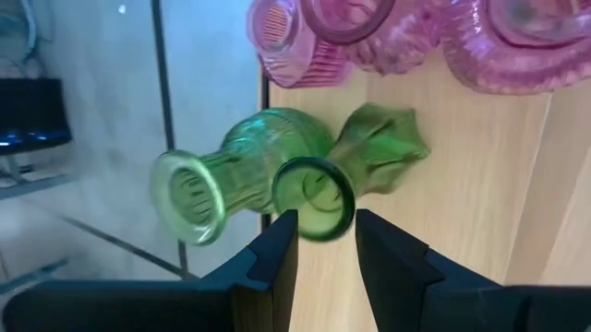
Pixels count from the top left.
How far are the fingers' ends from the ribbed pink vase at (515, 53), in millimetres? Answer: Around 85 millimetres to the ribbed pink vase at (515, 53).
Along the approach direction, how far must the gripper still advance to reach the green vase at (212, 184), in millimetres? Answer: Still 35 millimetres.
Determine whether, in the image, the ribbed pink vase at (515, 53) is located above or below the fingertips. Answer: The ribbed pink vase at (515, 53) appears above the fingertips in the image.
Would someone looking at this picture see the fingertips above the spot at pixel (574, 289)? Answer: Yes.
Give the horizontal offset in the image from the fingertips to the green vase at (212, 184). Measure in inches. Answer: Looks like 2.0 inches left.
